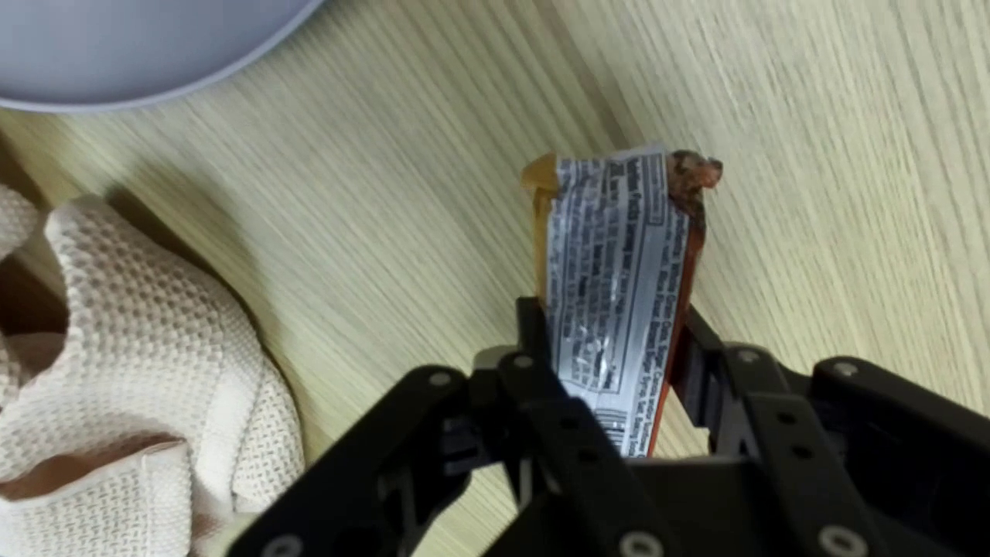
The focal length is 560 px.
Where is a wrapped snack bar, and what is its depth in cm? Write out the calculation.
Pixel: (610, 278)
Opposite edges: (535, 292), (688, 304)
Size in pixels = √((688 − 535)² + (304 − 292)²) = 153 px
Real size ≈ 3.9 cm
Distance from the camera = focal length × real size / size in pixels = 560 × 3.9 / 153 = 14.3 cm
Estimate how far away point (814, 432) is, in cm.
9.1
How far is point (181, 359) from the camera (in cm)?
21.1
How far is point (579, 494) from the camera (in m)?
0.08
